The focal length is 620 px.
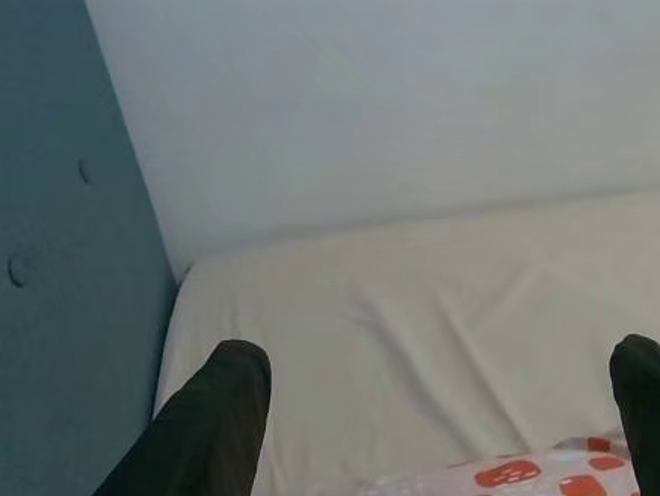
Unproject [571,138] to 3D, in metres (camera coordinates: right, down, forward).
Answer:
(0.385, -0.175, 0.964)

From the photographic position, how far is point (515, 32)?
0.870 metres

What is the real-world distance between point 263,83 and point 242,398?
82.0 cm

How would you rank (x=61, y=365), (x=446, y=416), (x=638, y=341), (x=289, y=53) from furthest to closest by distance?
1. (x=289, y=53)
2. (x=446, y=416)
3. (x=61, y=365)
4. (x=638, y=341)

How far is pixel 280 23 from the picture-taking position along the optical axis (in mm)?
835

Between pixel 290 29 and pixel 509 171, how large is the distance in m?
0.402

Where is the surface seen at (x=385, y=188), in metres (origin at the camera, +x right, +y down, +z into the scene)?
(0.089, -0.092, 0.971)

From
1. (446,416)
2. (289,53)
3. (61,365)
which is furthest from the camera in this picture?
(289,53)

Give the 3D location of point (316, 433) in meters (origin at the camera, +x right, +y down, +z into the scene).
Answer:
(-0.015, 0.208, 0.686)

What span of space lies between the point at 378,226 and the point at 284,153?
184 mm

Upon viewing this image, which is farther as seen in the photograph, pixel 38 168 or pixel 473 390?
pixel 473 390

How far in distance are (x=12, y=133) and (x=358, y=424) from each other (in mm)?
436

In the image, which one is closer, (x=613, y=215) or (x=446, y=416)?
(x=446, y=416)

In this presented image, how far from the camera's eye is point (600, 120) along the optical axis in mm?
951

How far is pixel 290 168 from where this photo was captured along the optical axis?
0.935 metres

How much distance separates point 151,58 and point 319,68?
21.6 centimetres

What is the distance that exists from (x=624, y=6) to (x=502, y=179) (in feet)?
0.983

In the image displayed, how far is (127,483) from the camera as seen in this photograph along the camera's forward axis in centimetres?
6.8

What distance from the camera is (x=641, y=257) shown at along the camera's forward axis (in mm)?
831

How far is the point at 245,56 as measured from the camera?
33.45 inches

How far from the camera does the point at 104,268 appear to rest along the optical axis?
2.242 feet

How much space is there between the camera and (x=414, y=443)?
65.2cm

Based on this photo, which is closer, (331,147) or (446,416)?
(446,416)
